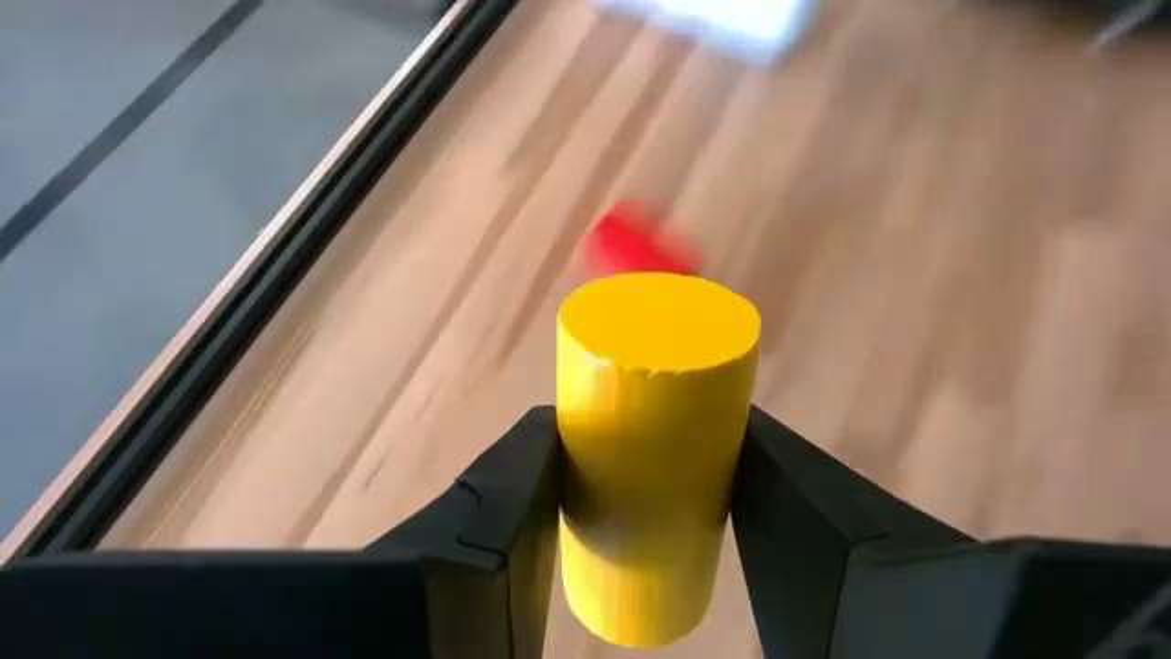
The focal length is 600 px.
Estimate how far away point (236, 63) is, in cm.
163.7
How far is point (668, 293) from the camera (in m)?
0.090
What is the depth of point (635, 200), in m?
0.389
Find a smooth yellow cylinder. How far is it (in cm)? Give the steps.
Pixel: (655, 328)
Opposite edges: (567, 456), (734, 464)
Span in the image = √((734 − 567)² + (464 − 456)²) = 167 px
Physical span ≈ 2.4 cm
Depth = focal length × physical span ÷ span in the image = 600 × 2.4 ÷ 167 = 8.6 cm
